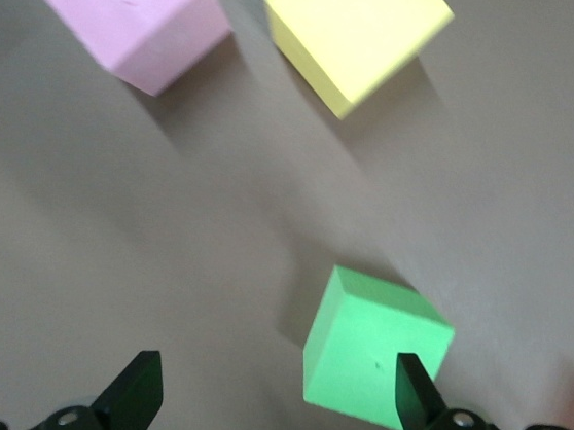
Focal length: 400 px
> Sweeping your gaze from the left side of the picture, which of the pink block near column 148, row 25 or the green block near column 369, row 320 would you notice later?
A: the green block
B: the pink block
A
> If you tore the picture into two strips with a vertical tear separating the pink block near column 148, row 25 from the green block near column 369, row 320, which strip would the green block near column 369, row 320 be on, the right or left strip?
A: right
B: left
A
